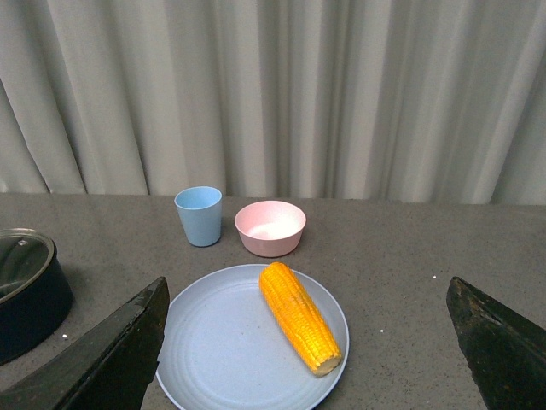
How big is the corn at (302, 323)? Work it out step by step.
Real span ≈ 15.2 cm
Edge pixels: (267, 267), (331, 370)
Span in pixels = √((331 − 267)² + (370 − 267)²) = 121 px
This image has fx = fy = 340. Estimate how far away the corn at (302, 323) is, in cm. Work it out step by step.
Distance from the camera = focal length × real span ÷ span in pixels = 340 × 15.2 ÷ 121 = 42.7 cm
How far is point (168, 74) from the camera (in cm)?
60.5
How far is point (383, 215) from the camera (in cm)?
67.2
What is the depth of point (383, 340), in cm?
41.5
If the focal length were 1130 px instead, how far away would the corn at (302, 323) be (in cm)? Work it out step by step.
Distance from the camera = focal length × real span ÷ span in pixels = 1130 × 15.2 ÷ 121 = 142.0 cm
